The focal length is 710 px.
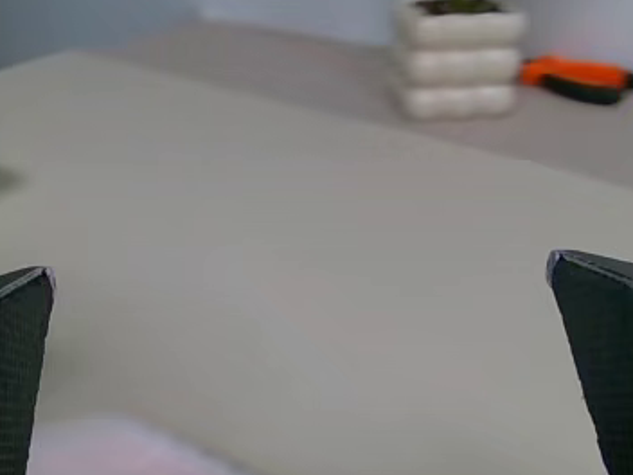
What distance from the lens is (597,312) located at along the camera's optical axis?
0.092 metres

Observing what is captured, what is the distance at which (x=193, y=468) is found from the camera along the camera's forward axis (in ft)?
0.797

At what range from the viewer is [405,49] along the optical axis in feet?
1.817

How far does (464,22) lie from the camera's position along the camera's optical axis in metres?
0.529

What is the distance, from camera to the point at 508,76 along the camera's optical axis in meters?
0.553

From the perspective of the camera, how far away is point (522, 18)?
1.760 feet

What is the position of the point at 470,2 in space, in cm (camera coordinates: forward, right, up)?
(56.9, 11.8, 18.2)

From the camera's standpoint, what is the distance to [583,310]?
9.6 cm

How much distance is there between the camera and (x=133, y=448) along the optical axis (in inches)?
9.80

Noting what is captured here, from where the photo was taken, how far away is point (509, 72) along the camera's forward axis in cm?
55.1
